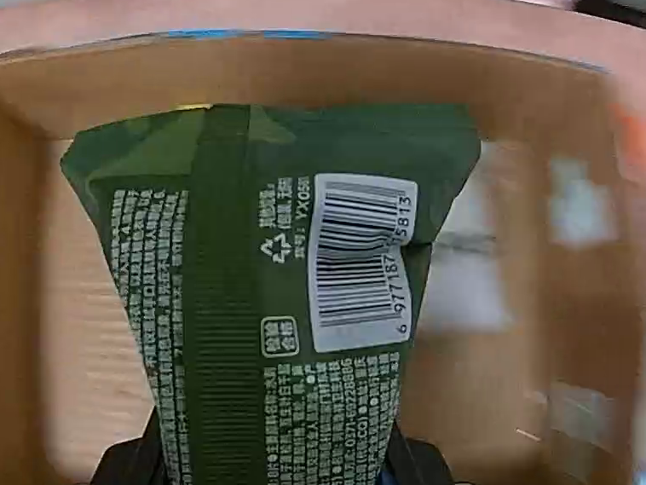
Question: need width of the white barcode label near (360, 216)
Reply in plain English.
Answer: The breadth of the white barcode label near (360, 216) is about 1.9 centimetres.

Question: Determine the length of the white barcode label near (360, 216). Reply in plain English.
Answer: The actual length of the white barcode label near (360, 216) is close to 3.3 centimetres.

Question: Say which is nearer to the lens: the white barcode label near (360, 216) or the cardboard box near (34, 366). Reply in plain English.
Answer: The nearer to the camera, of the white barcode label near (360, 216) and the cardboard box near (34, 366), is the white barcode label.

